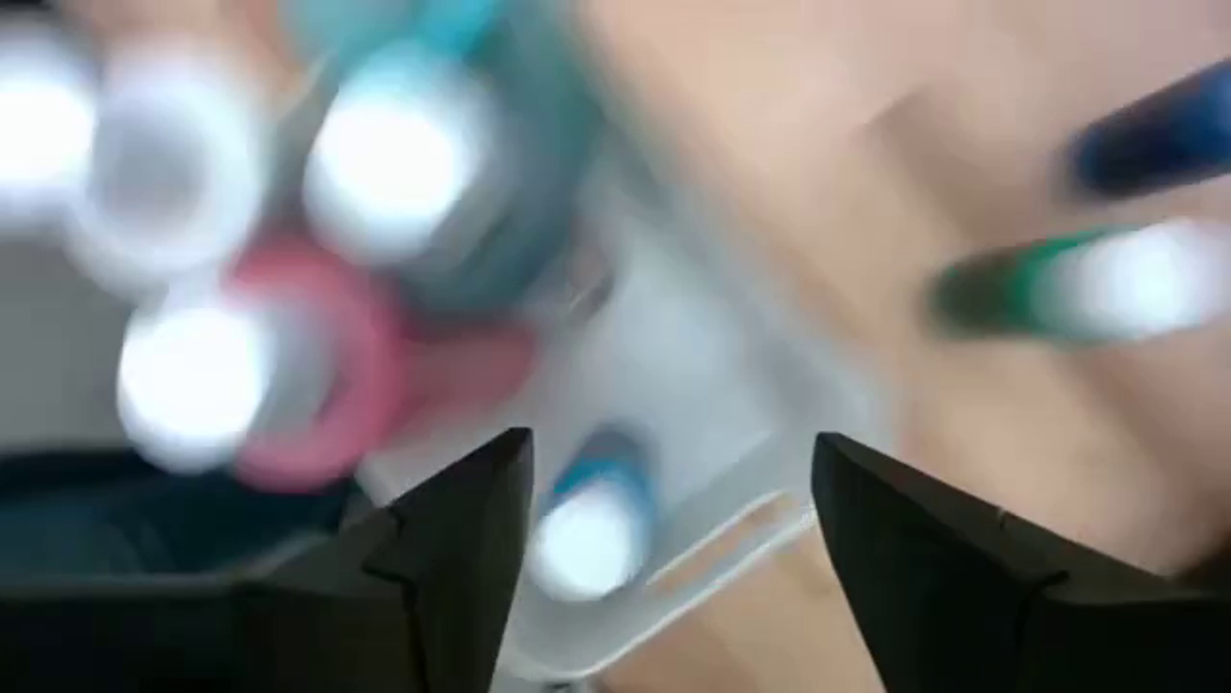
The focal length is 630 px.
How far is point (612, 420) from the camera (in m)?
0.265
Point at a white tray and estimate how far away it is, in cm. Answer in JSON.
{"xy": [695, 362], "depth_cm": 26.1}
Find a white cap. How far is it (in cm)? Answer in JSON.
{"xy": [164, 210], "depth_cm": 12.5}
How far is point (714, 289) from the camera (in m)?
0.259
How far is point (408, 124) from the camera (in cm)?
9.9
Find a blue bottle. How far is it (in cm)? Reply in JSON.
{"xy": [1156, 147], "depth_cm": 20.2}
